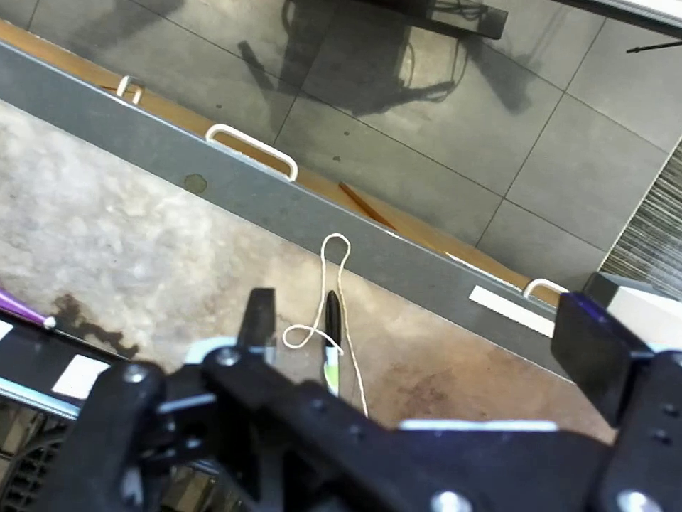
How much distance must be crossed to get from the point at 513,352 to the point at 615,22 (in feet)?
4.02

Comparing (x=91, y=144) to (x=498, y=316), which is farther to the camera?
(x=498, y=316)

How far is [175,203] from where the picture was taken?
1.457 feet

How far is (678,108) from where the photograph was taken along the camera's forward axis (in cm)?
145.7

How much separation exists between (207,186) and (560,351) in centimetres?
35.0

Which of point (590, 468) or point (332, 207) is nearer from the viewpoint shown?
point (590, 468)

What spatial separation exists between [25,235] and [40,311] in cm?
6.9

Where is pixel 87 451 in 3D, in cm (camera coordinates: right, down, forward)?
(-4.2, 3.2, 8.4)

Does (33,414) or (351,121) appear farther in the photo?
(351,121)

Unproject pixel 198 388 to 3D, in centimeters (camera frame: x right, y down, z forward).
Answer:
(-3.1, 2.8, 11.0)

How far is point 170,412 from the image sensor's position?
0.353 ft

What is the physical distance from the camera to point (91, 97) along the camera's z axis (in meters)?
0.41

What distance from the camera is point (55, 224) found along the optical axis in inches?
17.05

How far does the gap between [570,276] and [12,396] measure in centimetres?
146.9

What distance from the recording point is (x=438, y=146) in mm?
1376

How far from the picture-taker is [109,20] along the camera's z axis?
1178 mm

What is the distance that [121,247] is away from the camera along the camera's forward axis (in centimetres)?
44.6
